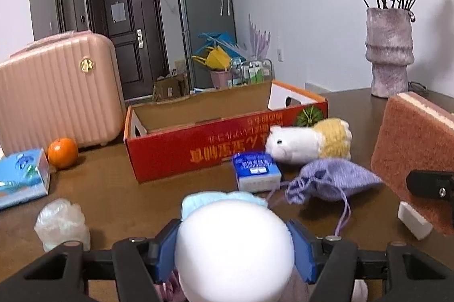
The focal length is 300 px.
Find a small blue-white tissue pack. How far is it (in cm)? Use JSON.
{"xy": [256, 171], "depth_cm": 37.3}
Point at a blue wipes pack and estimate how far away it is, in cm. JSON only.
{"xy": [10, 181], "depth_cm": 37.9}
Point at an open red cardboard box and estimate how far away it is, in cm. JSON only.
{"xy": [198, 149], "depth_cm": 44.0}
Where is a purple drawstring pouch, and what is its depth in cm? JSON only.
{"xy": [330, 181], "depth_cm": 28.6}
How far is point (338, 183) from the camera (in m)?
0.31
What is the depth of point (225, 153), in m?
0.46
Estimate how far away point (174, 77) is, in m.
4.33
